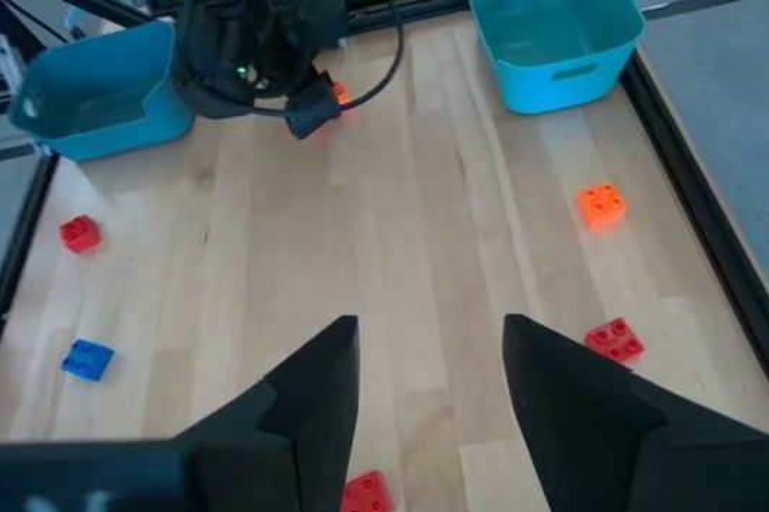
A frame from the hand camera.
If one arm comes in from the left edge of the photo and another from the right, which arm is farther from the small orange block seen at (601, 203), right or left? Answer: Left
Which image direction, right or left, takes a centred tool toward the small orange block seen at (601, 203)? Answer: Right
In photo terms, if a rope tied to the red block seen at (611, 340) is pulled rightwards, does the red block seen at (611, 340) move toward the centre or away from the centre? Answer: Away from the centre
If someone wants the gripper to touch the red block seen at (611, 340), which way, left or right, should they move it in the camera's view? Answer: Right
